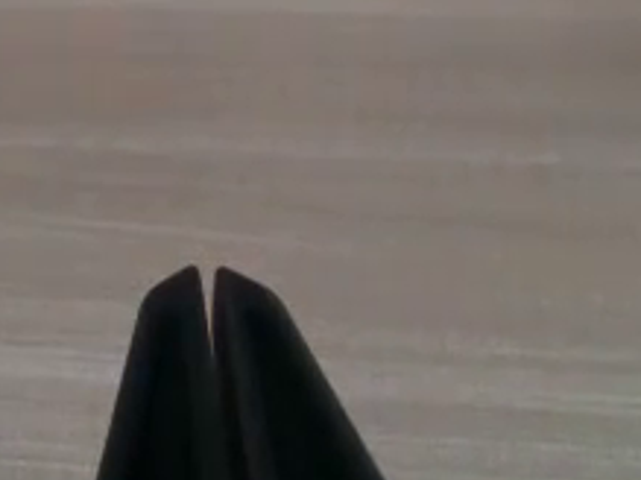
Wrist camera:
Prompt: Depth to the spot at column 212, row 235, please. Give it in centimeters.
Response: 47.1 cm

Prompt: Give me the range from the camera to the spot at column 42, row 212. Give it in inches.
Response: 18.4 in

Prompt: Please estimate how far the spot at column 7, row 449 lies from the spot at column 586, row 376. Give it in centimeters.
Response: 25.6 cm

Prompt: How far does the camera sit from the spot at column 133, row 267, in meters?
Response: 0.453 m

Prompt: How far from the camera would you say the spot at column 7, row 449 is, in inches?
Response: 15.3 in

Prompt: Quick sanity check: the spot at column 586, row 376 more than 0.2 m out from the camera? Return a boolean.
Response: True

